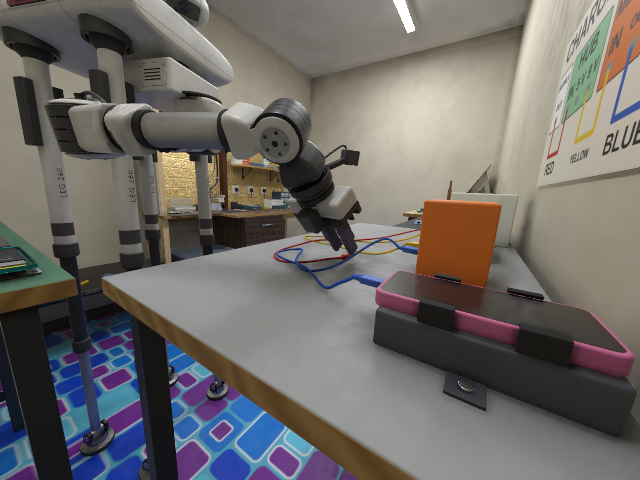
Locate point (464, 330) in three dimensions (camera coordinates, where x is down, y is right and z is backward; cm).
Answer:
(6.5, 10.3, -17.2)

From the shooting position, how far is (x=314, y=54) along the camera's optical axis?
2.75 meters

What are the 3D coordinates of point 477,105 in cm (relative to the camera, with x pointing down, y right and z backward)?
(-133.8, 156.7, -238.8)

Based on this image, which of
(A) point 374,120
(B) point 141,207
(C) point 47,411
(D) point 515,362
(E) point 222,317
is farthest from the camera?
(A) point 374,120

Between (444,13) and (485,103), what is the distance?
0.87m

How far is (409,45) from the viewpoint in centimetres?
250.1

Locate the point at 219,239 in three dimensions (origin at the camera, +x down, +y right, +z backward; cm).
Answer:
(-0.5, -95.1, -227.2)

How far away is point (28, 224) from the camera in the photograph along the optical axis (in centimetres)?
141.6

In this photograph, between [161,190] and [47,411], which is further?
[161,190]

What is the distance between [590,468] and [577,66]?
61.4 cm

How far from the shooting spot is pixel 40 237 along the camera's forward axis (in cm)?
146.3

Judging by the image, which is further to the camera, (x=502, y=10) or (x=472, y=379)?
(x=502, y=10)

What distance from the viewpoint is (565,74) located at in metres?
0.49

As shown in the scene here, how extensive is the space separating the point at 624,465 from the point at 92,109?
0.58 meters

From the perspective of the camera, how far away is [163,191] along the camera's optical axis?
1.72 metres

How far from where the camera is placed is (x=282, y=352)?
7.56 inches

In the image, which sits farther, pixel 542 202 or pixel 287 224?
pixel 287 224

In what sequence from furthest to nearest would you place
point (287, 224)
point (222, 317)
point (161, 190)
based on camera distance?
point (287, 224)
point (161, 190)
point (222, 317)

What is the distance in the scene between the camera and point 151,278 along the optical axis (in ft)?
1.08

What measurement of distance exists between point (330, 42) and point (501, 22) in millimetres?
1548

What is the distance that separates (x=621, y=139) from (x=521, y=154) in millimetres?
868

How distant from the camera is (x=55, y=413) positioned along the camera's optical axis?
0.33 meters

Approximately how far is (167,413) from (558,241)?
2.175 ft
